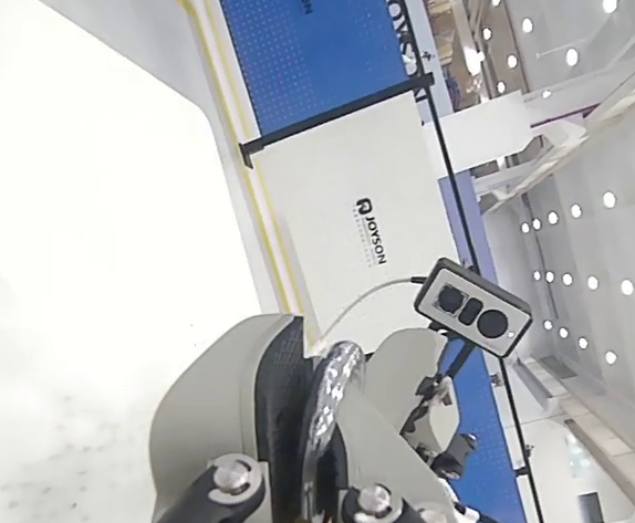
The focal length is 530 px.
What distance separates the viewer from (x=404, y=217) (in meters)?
3.317

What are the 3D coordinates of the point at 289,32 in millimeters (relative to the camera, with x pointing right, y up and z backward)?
(-163, 1304, -3344)

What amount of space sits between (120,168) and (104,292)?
130mm

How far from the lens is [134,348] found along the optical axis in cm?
40.2

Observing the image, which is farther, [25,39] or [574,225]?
[574,225]

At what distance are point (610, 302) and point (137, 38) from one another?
705.0 centimetres

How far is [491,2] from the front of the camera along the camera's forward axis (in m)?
7.809

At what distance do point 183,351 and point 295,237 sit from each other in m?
2.975

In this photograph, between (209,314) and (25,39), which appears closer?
(25,39)

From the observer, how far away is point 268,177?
3445 mm

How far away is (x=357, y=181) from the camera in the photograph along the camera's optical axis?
3.341m

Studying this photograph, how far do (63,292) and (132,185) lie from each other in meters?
0.165

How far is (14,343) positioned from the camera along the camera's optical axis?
0.290m

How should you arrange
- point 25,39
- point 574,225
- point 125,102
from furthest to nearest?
point 574,225 > point 125,102 > point 25,39

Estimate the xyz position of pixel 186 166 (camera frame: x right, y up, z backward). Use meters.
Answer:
(-0.147, 0.105, -0.623)

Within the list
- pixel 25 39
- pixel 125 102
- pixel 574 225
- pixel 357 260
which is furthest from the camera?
pixel 574 225

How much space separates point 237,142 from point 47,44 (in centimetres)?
308.6

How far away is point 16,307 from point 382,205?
122.22 inches

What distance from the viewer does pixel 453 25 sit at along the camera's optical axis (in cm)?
782.2

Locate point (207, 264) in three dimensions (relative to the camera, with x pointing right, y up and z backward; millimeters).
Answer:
(-123, -4, -602)

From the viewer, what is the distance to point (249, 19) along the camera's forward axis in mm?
3380

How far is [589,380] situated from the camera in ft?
25.465
